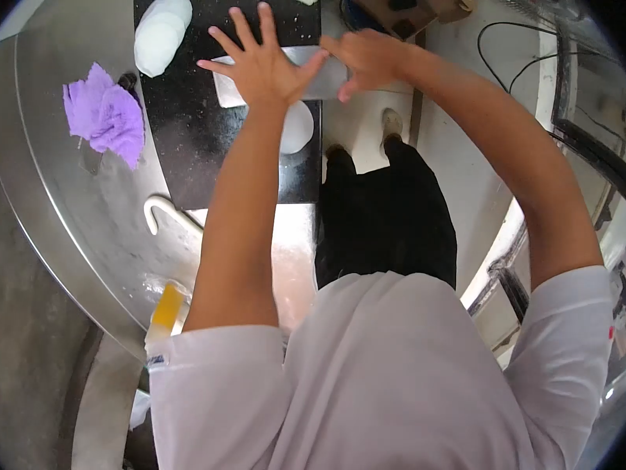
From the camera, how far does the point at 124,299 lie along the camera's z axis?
737 millimetres

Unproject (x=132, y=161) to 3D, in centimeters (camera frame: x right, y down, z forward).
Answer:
(-37.9, -16.4, 38.9)

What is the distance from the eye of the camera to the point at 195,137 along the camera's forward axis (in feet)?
1.175

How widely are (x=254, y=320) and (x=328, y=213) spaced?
20.48 inches

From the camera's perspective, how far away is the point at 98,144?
1.026ft

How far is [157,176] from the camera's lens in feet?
1.377

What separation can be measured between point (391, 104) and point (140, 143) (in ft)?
3.665

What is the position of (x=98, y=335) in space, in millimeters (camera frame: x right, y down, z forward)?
(-1345, 615, 954)

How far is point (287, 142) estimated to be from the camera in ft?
1.267

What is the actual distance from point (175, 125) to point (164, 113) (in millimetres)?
33

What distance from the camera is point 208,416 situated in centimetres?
11.1

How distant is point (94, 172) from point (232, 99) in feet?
1.361

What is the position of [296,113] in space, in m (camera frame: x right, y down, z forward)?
(-0.025, -0.194, 0.351)

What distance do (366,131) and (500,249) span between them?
89.4 cm

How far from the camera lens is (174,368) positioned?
12.9 centimetres

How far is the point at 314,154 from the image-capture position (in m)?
0.406

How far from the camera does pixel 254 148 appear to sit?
245mm
